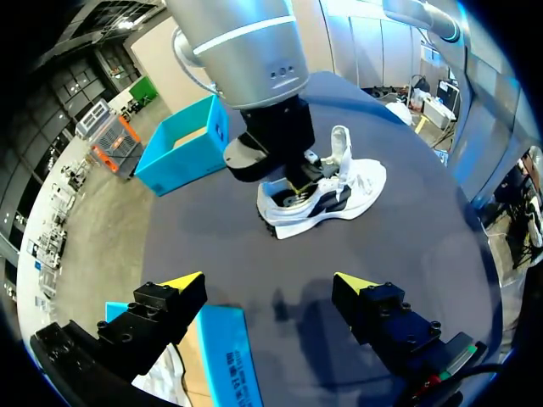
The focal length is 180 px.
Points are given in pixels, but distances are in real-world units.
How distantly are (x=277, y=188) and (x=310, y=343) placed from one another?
0.303 metres

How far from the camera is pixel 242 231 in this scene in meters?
0.406

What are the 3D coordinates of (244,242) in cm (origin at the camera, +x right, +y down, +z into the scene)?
(-5.6, 7.6, 39.1)

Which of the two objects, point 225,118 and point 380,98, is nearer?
point 225,118

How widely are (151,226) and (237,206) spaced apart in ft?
1.093

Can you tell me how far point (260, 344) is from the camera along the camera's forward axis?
26.5cm

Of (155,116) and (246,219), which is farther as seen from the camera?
(155,116)

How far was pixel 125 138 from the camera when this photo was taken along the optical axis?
2141 mm

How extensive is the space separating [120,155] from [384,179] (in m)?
3.417

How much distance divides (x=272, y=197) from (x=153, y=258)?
1.303 ft

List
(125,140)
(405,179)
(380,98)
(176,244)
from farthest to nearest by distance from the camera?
(125,140) → (380,98) → (176,244) → (405,179)

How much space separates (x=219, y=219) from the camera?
0.444 m

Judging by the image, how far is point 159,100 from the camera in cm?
518.8

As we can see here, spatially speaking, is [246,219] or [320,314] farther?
[246,219]

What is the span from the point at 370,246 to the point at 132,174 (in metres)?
3.567

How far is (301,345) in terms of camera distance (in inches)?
9.75

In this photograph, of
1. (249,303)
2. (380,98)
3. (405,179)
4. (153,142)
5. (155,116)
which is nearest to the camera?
(249,303)

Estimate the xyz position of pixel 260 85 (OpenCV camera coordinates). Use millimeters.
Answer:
(-8, -101, 123)

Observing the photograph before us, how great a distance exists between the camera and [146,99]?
5125mm

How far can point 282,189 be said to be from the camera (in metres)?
0.358

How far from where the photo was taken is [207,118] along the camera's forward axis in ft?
2.377

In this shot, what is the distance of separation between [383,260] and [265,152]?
0.292m

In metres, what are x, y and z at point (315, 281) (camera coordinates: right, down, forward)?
(0.084, 0.138, 0.307)
